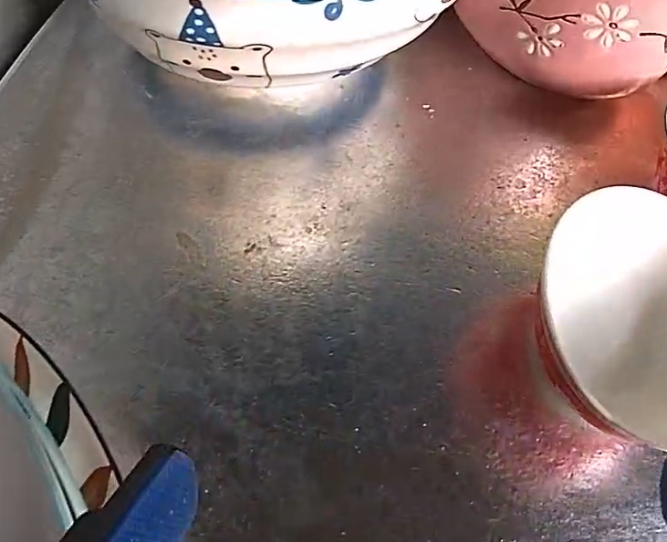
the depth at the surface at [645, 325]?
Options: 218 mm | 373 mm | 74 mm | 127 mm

218 mm

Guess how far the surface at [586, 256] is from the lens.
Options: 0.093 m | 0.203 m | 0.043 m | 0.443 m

0.203 m

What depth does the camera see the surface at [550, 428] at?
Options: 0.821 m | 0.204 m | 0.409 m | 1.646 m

0.204 m

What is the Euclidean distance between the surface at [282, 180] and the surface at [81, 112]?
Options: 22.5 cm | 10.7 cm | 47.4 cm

10.7 cm

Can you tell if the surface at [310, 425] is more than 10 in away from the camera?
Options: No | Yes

No

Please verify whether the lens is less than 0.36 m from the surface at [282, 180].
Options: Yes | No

Yes

